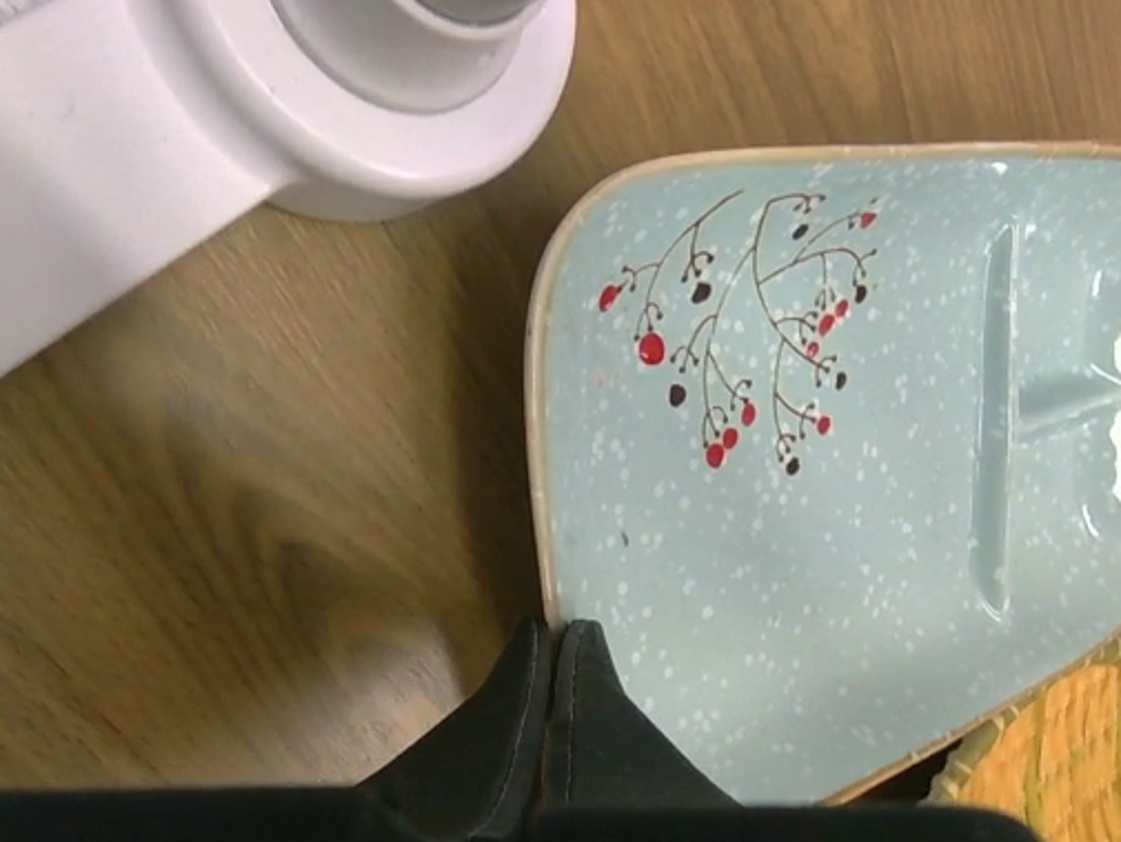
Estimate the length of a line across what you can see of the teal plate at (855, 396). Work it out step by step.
True size ≈ 13.8 cm
Edge pixels: (860, 149), (860, 785)
Size in the image = 785 - 149 = 636 px
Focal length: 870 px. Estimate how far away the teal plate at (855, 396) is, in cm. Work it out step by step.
Distance = focal length · true size / size in the image = 870 · 13.8 / 636 = 18.9 cm
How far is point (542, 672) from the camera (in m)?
0.120
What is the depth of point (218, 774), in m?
0.144
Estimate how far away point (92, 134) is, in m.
0.102
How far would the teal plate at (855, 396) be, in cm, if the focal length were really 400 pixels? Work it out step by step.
Distance = focal length · true size / size in the image = 400 · 13.8 / 636 = 8.7 cm
